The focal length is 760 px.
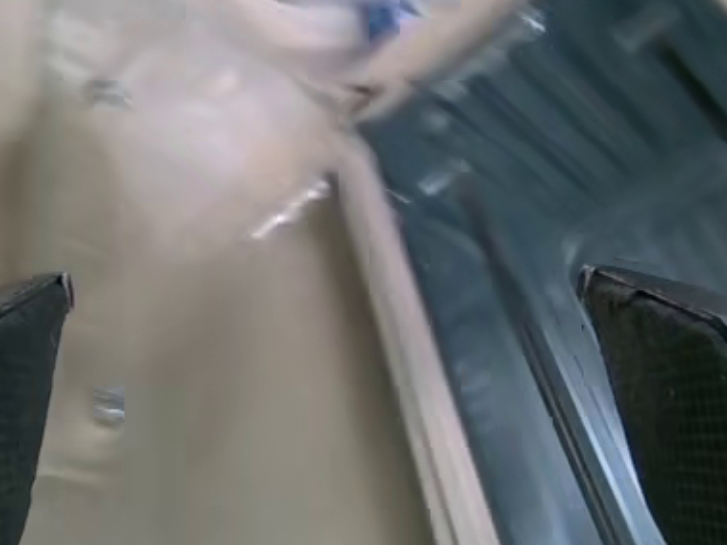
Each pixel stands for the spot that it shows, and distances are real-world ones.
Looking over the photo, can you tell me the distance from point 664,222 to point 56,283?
33.8 cm

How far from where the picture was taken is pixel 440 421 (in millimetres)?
282

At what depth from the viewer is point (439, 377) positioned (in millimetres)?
294

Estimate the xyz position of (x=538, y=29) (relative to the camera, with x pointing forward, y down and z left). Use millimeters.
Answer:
(334, -107, -77)

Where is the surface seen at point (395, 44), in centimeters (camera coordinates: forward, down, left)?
(34.2, -10.4, -1.4)

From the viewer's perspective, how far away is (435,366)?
0.976ft

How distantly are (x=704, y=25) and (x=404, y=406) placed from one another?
7.66 inches

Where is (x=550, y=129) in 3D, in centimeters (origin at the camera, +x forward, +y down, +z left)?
(37.6, -7.1, -9.1)

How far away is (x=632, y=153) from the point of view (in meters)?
0.377

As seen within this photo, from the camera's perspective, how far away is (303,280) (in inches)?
13.47

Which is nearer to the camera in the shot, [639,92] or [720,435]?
[720,435]

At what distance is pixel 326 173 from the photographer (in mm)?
381

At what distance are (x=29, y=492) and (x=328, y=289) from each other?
270mm

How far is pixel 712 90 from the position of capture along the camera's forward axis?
32.6 centimetres

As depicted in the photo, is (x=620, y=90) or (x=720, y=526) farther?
(x=620, y=90)

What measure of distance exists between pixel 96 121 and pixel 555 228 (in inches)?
9.63

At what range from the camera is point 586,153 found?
0.385 m

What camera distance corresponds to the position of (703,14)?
307 millimetres

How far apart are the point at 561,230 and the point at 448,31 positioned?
0.434 feet
